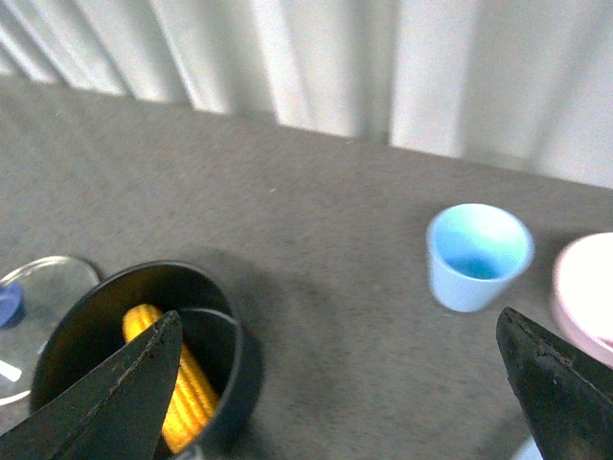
Measure how far the corn sits above or below the gripper's centerline in the wrist view. Answer in a sentence.
Measured in the wrist cam image, the corn's vertical distance from the end effector's aim line is 201 millimeters down.

Forward gap along the approach axis between gripper tips and the corn? Answer in a sentence.
The gripper's remaining advance to be level with the corn is 123 millimeters.

What left-right shift would put the TCP in line with the corn? Answer in a sentence.
Laterally, the corn lies away from the gripper tips by 99 millimeters to the left.

